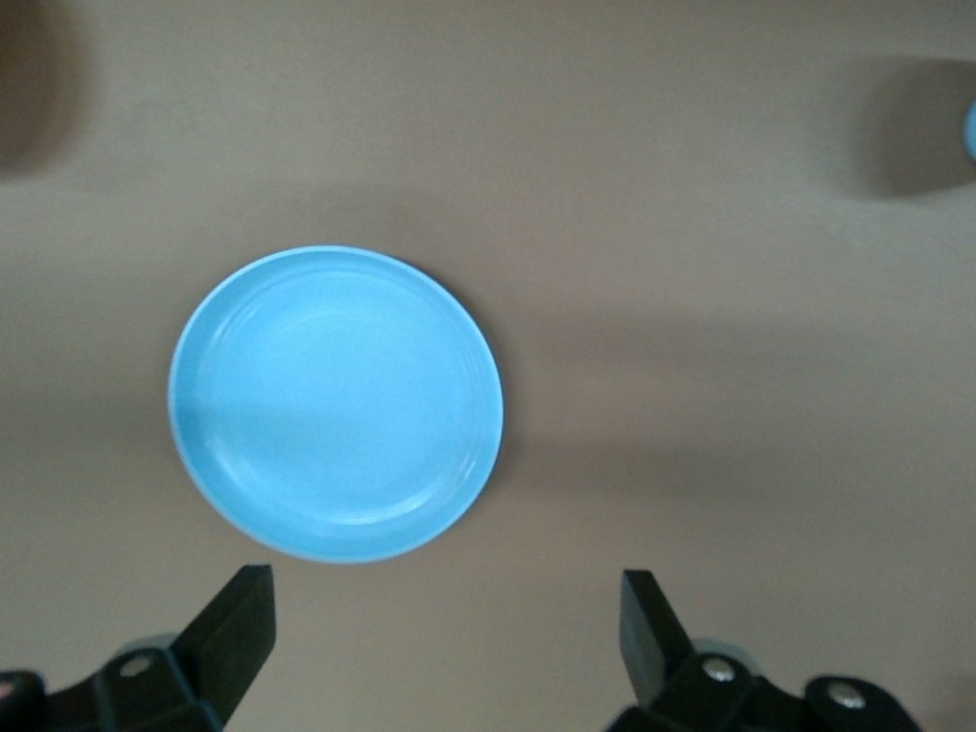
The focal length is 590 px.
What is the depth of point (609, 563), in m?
0.406
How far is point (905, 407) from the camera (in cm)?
38.6
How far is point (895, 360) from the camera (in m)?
0.378
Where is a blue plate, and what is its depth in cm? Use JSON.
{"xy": [337, 388], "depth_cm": 36.7}
